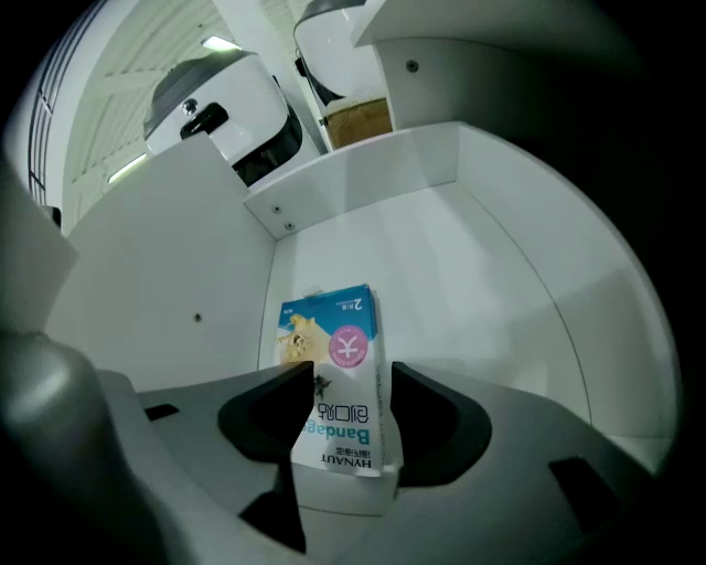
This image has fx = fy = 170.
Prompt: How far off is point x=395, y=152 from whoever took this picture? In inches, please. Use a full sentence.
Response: Relative to the camera, point x=395, y=152 sits at a depth of 6.4 in.

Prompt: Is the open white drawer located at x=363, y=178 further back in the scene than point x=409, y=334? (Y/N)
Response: Y

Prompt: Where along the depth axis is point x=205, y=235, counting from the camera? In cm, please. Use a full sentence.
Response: Looking through the camera, point x=205, y=235 is about 12.6 cm away.

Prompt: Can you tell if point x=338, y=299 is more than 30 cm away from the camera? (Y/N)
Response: N

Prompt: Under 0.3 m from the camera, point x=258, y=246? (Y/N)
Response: Y

